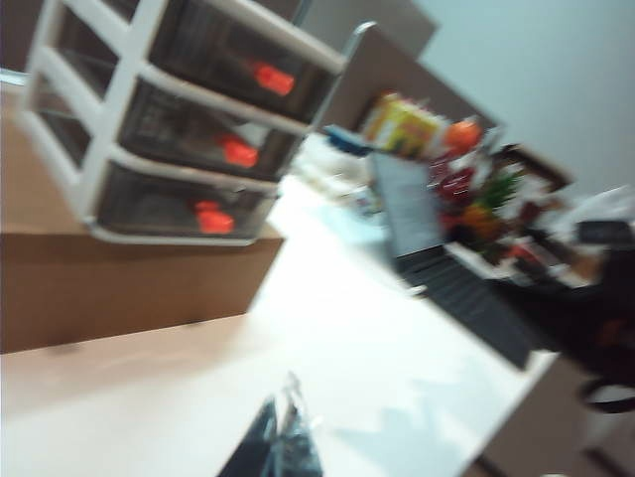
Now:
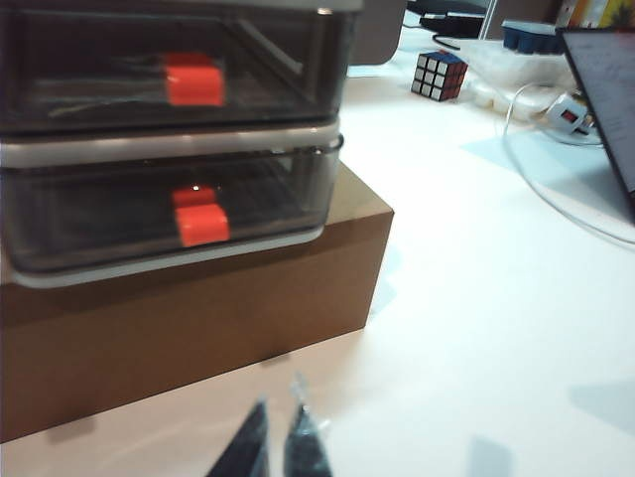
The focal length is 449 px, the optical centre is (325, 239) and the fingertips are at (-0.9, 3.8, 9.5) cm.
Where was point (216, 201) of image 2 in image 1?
[221, 212]
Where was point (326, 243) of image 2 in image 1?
[250, 250]
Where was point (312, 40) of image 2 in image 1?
[271, 139]
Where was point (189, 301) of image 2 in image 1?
[168, 270]
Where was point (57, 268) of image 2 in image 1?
[127, 231]
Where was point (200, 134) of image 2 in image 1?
[226, 177]
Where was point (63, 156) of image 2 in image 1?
[166, 173]
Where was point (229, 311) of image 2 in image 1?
[185, 282]
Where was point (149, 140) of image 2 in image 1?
[203, 174]
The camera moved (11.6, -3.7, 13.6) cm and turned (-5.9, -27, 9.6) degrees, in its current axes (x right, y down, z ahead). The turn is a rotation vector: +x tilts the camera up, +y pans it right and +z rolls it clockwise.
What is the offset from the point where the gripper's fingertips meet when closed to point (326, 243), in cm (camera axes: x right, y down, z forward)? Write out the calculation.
Same point in image 1: (250, 250)
Lens distortion: small
Without the rotation = (250, 250) rotated by (5.9, 27, -9.6) degrees = (465, 197)
Shift in x = 465 − 326 = 139 px
Pixels from centre = 465 − 325 = 140 px
Depth = (focal length × move right − pixels from centre × move ahead) / shift = (449 × 11.6 − 140 × 13.6) / 139 = (5208.4 − 1904) / 139 = 3304.4 / 139 = 23.8 cm
Right of the camera = (x − centre x) × depth / focal length = (326 − 325) × 23.8 / 449 = 0.1 cm
Down from the camera = (y − centre y) × depth / focal length = (243 − 239) × 23.8 / 449 = 0.2 cm
From the fingertips = (right, down, depth) − fingertips = (0.1, 0.2, 23.8) − (-0.9, 3.8, 9.5) = (1.0, -3.6, 14.3) cm
Would closing now pinch that exact spot? no
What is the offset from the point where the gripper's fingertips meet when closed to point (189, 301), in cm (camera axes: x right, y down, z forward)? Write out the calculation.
Same point in image 1: (168, 270)
Lens distortion: small
Without the rotation = (168, 270) rotated by (5.9, 27, -9.6) degrees = (388, 230)
Shift in x = 388 − 189 = 199 px
Pixels from centre = 388 − 325 = 63 px
Depth = (focal length × move right − pixels from centre × move ahead) / shift = (449 × 11.6 − 63 × 13.6) / 199 = (5208.4 − 856.8) / 199 = 4351.6 / 199 = 21.9 cm
Right of the camera = (x − centre x) × depth / focal length = (189 − 325) × 21.9 / 449 = -6.6 cm
Down from the camera = (y − centre y) × depth / focal length = (301 − 239) × 21.9 / 449 = 3.0 cm
From the fingertips = (right, down, depth) − fingertips = (-6.6, 3.0, 21.9) − (-0.9, 3.8, 9.5) = (-5.7, -0.8, 12.4) cm
Would closing now pinch that exact spot? no
